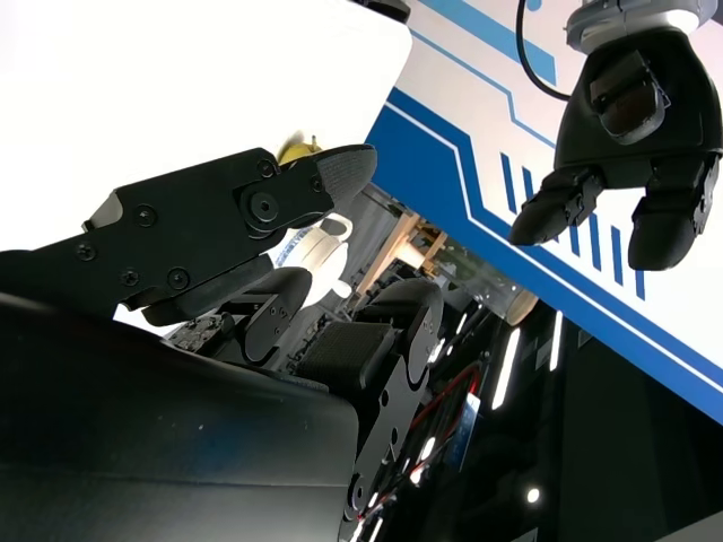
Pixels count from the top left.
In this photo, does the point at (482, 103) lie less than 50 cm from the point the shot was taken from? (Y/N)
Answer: N.
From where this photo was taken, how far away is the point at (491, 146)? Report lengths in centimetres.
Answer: Depth: 116.8 cm.
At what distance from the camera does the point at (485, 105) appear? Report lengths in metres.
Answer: Approximately 1.135 m.
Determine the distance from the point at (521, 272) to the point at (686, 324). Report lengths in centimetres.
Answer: It's about 42.5 cm.
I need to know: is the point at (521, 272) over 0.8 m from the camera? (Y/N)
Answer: Y.
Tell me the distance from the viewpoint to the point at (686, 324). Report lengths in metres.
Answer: I'd estimate 1.131 m.
